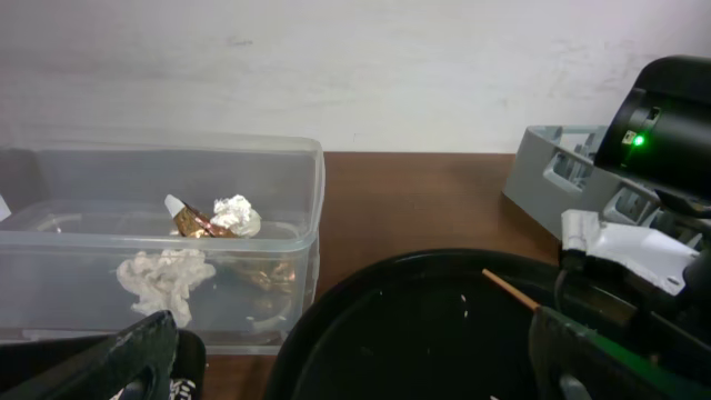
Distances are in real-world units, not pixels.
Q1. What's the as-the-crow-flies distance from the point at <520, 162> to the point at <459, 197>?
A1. ~9.7 cm

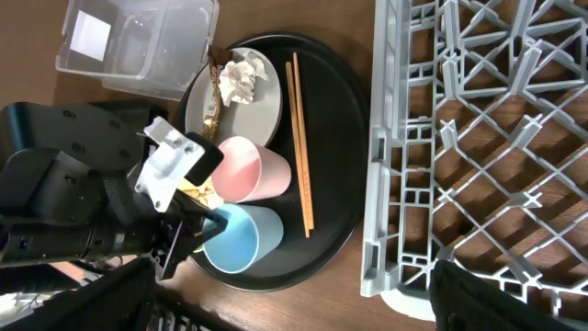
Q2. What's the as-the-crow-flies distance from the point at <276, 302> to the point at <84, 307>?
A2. ~36.6 cm

